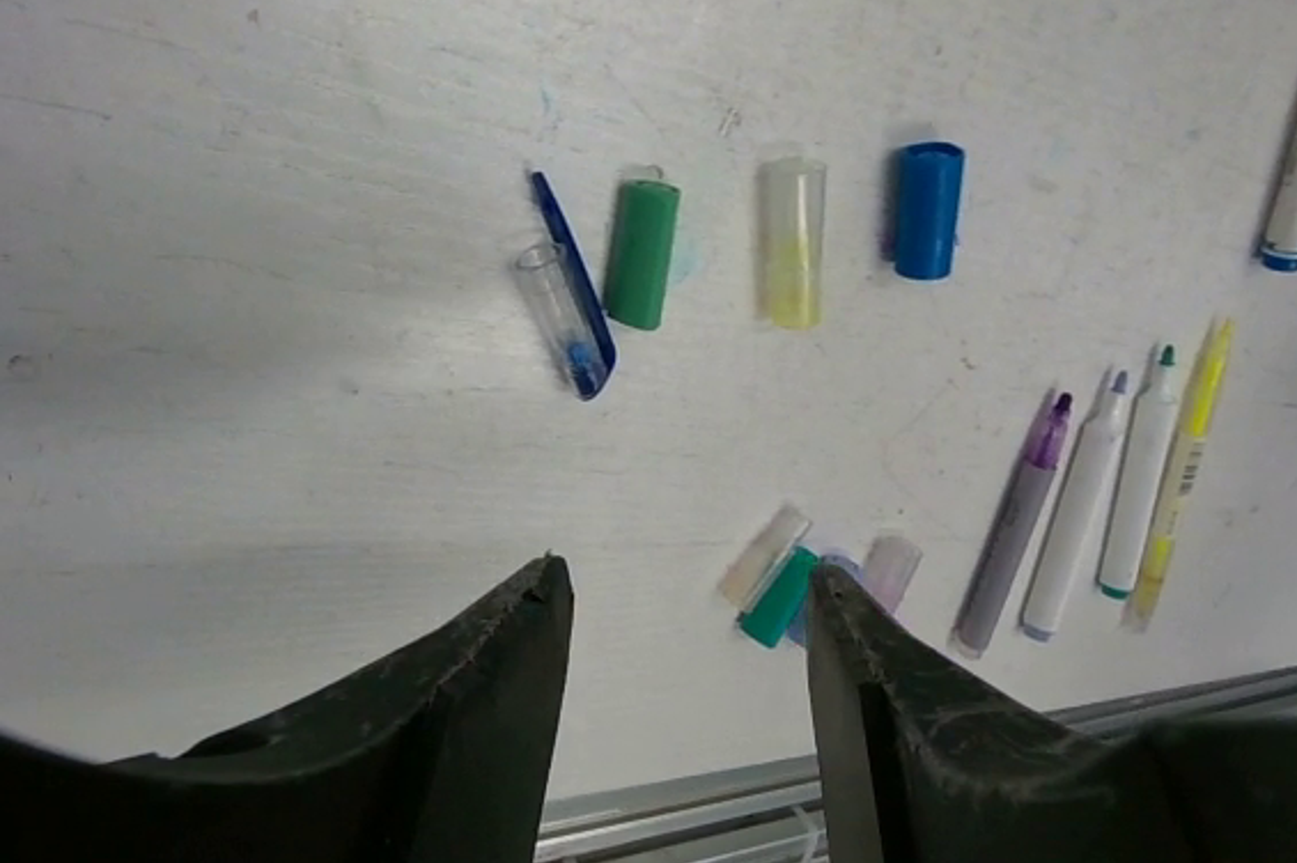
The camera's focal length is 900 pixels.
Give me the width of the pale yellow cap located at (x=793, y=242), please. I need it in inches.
0.6 in
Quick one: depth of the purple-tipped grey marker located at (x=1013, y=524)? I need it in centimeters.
30.9 cm
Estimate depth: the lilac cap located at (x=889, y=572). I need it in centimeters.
29.4 cm
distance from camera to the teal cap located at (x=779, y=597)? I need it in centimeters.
27.1 cm
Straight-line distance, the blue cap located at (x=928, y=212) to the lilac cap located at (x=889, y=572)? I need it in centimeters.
12.1 cm
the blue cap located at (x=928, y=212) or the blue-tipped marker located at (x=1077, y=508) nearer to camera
The blue cap
